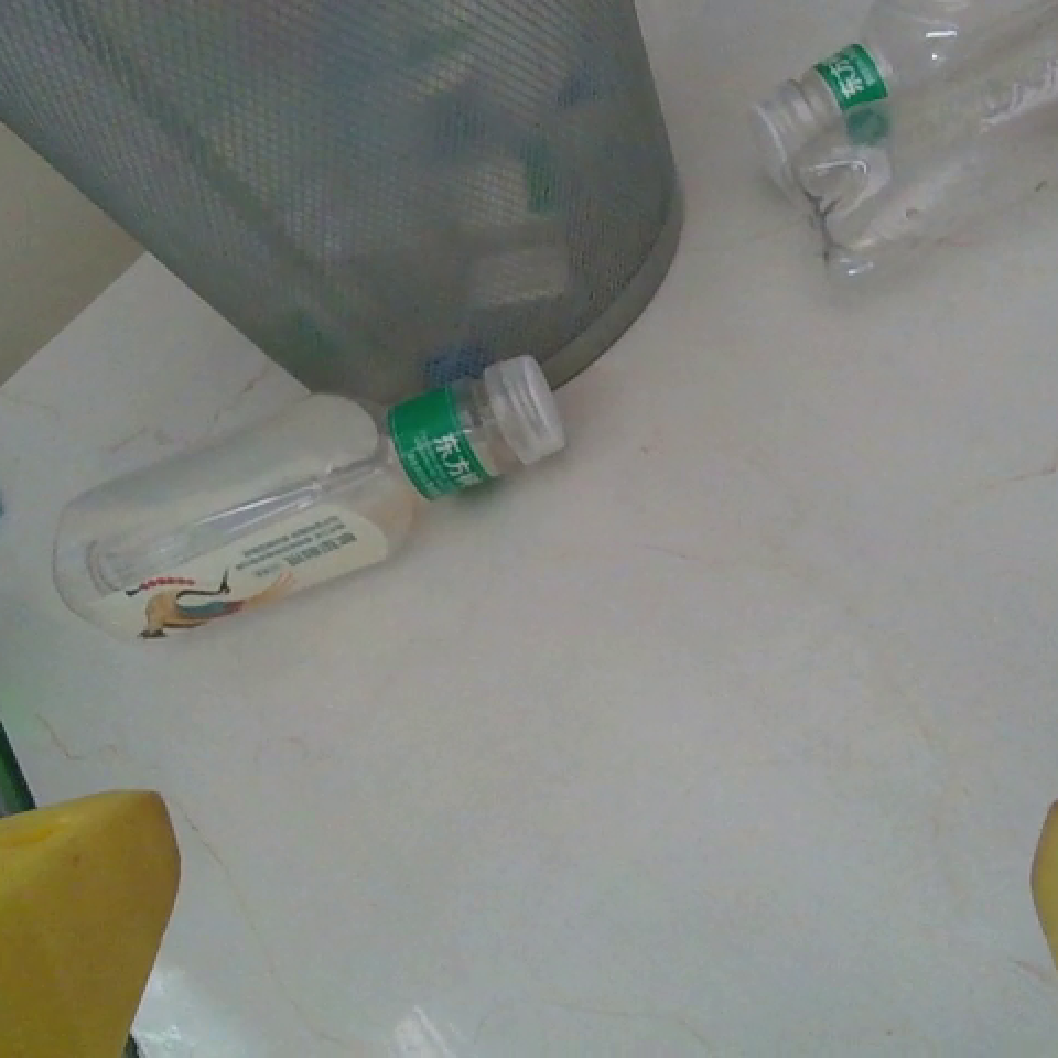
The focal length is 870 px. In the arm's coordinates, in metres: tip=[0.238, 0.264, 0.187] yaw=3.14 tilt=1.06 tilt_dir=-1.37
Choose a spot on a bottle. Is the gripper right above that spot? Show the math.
Bottle: pixel (305, 497)
Spot straight below the gripper: (819, 977)
Gap right in the picture ≈ -0.164 m
Gap up in the picture ≈ 0.162 m
Picture right, in the arm's axes = (cos(yaw), sin(yaw)) = (cos(3.14), sin(3.14)) = (-1.000, 0.002)
Picture up, in the arm's axes = (-sin(yaw), cos(yaw)) = (-0.002, -1.000)
Move = gap right × picture right + gap up × picture up = -0.164 × (-1.000, 0.002) + 0.162 × (-0.002, -1.000) = (0.164, -0.162) m
Goal = tip + move = (0.238, 0.264) + (0.164, -0.162) = (0.402, 0.102) m
Length of the move = √(0.164² + (-0.162)²) = 0.231 m
Lined up (within 0.02 m)? 0.231 ≥ 0.02, so no
